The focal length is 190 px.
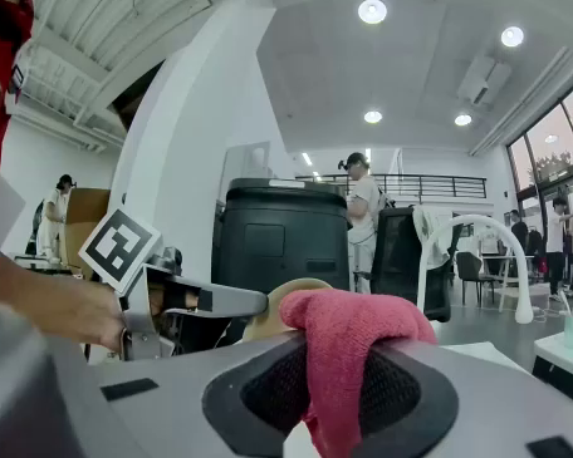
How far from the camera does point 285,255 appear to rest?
2.345 feet

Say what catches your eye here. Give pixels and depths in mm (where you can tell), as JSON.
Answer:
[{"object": "white faucet", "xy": [524, 287]}, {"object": "bowl", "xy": [285, 291]}, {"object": "cloth", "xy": [344, 348], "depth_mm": 74}]

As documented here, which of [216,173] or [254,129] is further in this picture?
[254,129]

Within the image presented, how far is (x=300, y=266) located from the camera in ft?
2.320

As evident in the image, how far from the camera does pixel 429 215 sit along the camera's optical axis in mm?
672

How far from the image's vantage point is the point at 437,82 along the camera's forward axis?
2.925 meters

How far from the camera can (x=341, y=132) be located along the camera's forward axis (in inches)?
212.89

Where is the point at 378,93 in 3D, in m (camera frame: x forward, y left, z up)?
(3.922, -2.187, 3.595)

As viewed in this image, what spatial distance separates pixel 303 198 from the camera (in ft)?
2.410

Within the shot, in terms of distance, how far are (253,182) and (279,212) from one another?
0.148 metres

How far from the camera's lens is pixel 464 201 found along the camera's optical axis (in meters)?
4.115

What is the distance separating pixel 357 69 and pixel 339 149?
2.537 m

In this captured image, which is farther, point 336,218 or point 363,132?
point 363,132

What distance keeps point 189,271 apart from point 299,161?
593.7 cm

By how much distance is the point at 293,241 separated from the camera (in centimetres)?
72.1

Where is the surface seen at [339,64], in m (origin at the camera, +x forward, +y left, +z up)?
(3.478, -0.998, 3.825)

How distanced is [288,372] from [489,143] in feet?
23.021

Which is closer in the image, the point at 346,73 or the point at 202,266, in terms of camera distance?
the point at 202,266
